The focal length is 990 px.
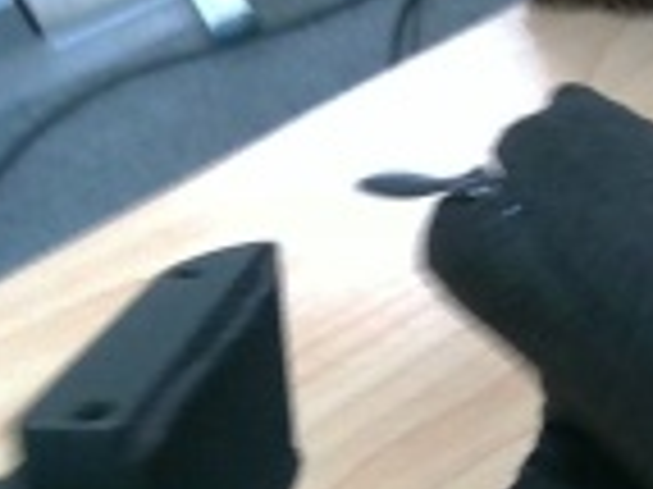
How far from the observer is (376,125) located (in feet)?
1.082

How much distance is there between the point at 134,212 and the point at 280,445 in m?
0.239

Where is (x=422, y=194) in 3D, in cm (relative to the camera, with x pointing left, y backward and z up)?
(-3.0, -30.3, 1.5)

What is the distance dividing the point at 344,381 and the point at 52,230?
1.148 meters

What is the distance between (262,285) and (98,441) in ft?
0.100

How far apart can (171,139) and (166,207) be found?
43.36 inches

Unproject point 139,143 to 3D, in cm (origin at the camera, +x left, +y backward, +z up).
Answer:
(24.1, -143.1, 13.1)

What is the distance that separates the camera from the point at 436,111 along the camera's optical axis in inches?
12.83

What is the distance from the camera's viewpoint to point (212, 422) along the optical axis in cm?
8.7

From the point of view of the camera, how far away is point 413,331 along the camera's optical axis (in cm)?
27.0

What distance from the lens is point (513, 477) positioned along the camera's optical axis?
0.231 metres

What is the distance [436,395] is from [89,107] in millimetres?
1335

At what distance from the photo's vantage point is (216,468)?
88 mm

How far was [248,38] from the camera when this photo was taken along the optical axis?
4.999 feet

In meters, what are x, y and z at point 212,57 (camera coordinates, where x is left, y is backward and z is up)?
(0.154, -1.519, 0.266)

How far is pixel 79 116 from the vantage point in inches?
59.48

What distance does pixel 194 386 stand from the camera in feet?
0.276

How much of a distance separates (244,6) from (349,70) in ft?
0.741
